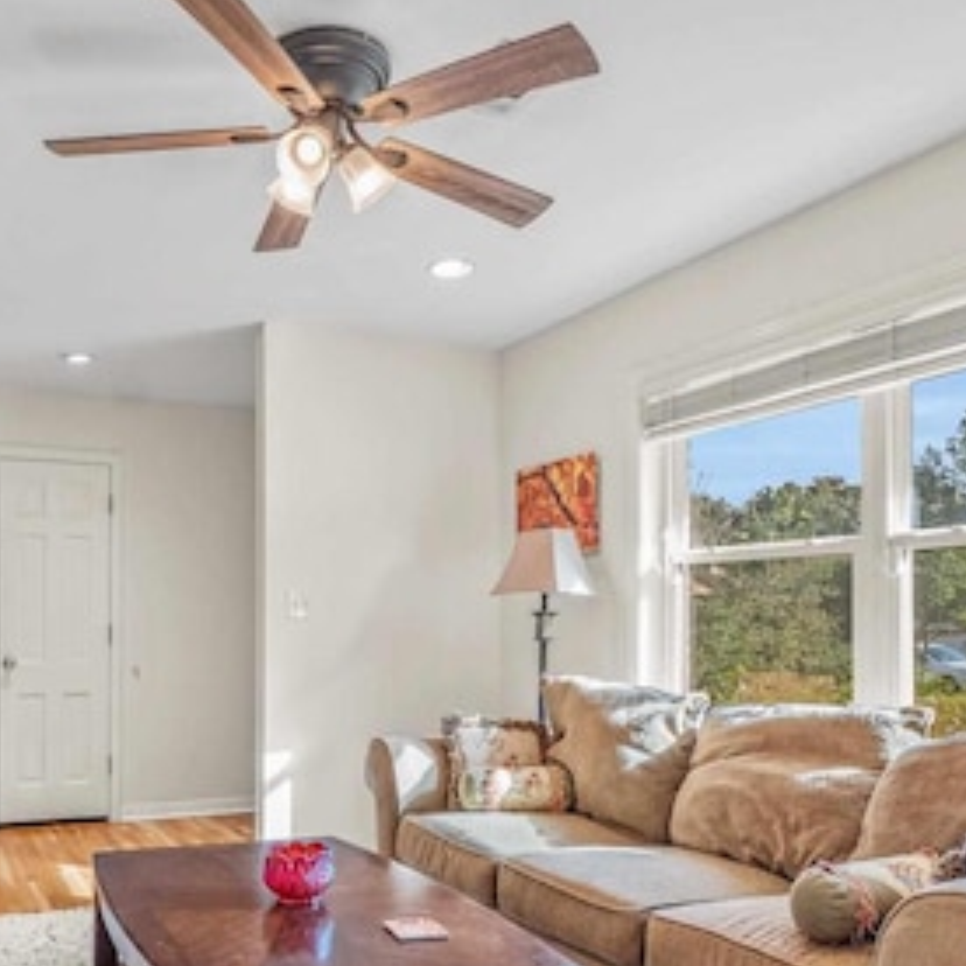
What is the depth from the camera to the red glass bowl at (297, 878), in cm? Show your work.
Edges: (260, 872), (334, 872)
Physical span across the view ≈ 15.9 cm
Span in pixels = 334 − 260 = 74 px
Focal length ≈ 1050 px
Depth = focal length × physical span ÷ span in pixels = 1050 × 15.9 ÷ 74 = 225.6 cm
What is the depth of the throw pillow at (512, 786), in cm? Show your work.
Edges: (454, 788), (569, 788)
Physical span across the view ≈ 37.9 cm
Span in pixels = 569 − 454 = 115 px
Depth = focal length × physical span ÷ span in pixels = 1050 × 37.9 ÷ 115 = 346.0 cm
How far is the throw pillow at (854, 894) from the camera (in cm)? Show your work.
Edges: (789, 892), (939, 879)
Physical span across the view ≈ 27.7 cm
Span in pixels = √((939 − 789)² + (892 − 879)²) = 151 px
Depth = focal length × physical span ÷ span in pixels = 1050 × 27.7 ÷ 151 = 192.6 cm
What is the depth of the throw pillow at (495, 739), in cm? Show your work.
Edges: (442, 741), (549, 742)
Physical span across the view ≈ 36.1 cm
Span in pixels = √((549 − 442)² + (742 − 741)²) = 107 px
Depth = focal length × physical span ÷ span in pixels = 1050 × 36.1 ÷ 107 = 354.3 cm
